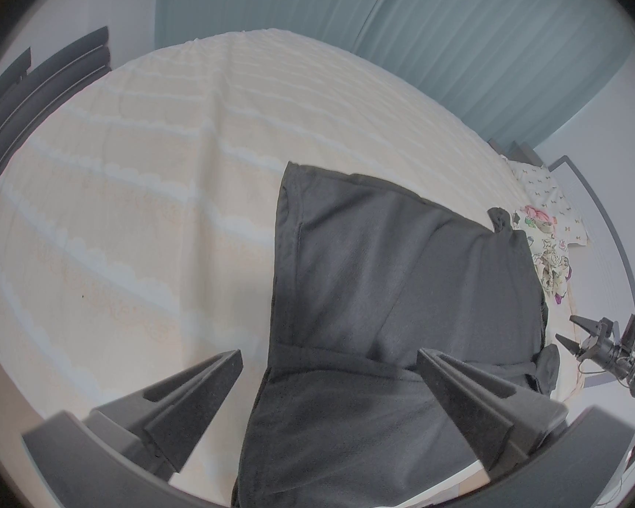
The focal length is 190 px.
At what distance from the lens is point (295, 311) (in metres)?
0.12

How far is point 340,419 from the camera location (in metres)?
0.10

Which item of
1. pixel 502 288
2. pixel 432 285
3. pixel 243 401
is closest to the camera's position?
pixel 243 401

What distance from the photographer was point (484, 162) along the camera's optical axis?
54.4 centimetres

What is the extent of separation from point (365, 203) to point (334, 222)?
4.0 cm

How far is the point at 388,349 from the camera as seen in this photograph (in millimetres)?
136

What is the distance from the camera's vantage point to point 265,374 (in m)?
0.10

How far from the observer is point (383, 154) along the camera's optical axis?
249 mm

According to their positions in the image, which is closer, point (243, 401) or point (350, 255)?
point (243, 401)

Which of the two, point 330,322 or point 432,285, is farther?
point 432,285

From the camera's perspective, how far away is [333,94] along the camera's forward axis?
29.9 cm

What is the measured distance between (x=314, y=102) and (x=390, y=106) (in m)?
0.25

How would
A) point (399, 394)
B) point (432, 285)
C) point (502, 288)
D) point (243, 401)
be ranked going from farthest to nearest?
point (502, 288), point (432, 285), point (399, 394), point (243, 401)

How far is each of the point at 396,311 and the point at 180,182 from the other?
8.41 inches

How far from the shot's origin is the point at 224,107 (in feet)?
0.63

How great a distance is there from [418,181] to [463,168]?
0.874 ft

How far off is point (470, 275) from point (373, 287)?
0.16 meters

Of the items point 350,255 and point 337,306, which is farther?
point 350,255

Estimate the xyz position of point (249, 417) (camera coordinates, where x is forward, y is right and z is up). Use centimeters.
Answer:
(8.8, -4.2, -9.6)

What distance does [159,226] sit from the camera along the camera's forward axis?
4.56 inches

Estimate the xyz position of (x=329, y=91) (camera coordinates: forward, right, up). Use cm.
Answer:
(30.2, 1.9, 31.3)

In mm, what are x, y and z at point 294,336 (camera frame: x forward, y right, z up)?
(120, -15, -54)

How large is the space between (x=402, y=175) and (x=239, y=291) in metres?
0.25
